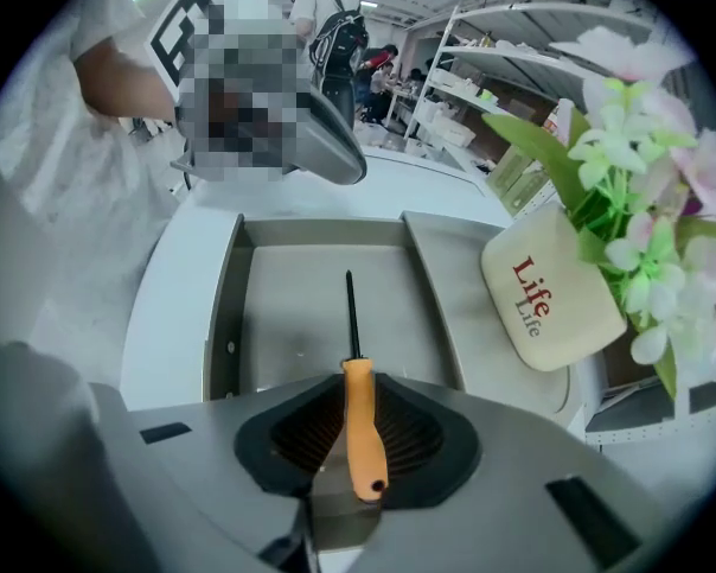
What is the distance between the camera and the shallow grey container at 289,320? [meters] 0.141 m
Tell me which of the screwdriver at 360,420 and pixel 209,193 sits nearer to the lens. The screwdriver at 360,420
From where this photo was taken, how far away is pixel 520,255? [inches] 4.2 in
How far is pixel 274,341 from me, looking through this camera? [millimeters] 133 mm
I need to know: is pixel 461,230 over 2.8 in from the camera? Yes
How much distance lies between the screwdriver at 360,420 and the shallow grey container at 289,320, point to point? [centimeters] 9.1 cm
